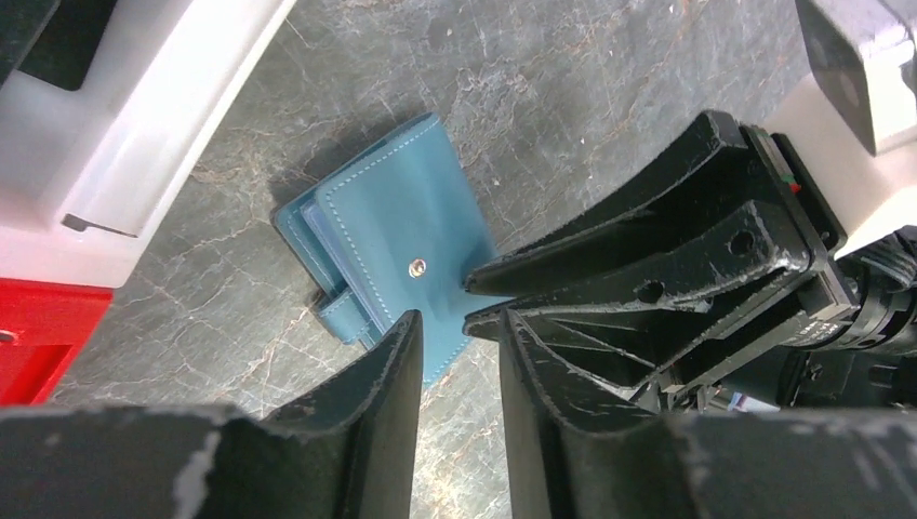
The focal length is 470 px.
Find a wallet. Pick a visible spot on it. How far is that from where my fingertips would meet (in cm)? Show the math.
Where the fingertips would meet: at (460, 319), depth ≈ 14.9 cm
Wallet: at (386, 235), depth ≈ 18.4 cm
Ahead = object depth − fingertip depth = 18.4 − 14.9 = 3.5 cm
Right of the fingertips ≈ -2.9 cm
Down from the fingertips ≈ -2.9 cm
Straight-line distance = √(ahead² + right² + down²) = √(3.5² + (-2.9)² + (-2.9)²) = 5.4 cm
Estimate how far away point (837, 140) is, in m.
0.144
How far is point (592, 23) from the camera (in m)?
0.268
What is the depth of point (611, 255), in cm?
18.9
